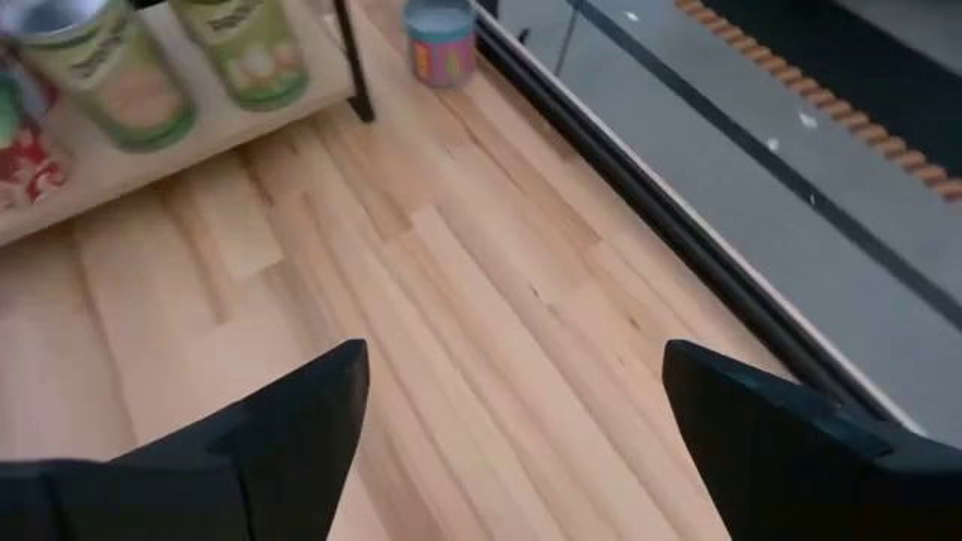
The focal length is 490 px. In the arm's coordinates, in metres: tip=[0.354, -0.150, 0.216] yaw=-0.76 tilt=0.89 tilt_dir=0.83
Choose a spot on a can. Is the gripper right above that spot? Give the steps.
Can: pixel (87, 44)
Spot straight below the gripper: (501, 488)
Offset right in the picture ~ -0.248 m
Offset up in the picture ~ 0.229 m
Picture right, in the arm's axes = (cos(yaw), sin(yaw)) = (cos(-0.76), sin(-0.76)) = (0.725, -0.689)
Picture up, in the arm's axes = (-sin(yaw), cos(yaw)) = (0.689, 0.725)
Move = offset right * picture right + offset up * picture up = -0.248 * (0.725, -0.689) + 0.229 * (0.689, 0.725) = (-0.022, 0.337) m
Target = tip + move = (0.354, -0.150) + (-0.022, 0.337) = (0.332, 0.187) m
Distance to move = sqrt((-0.022)**2 + 0.337**2) = 0.338 m
Lined up (within 0.02 m)? 0.338 >= 0.02, so no
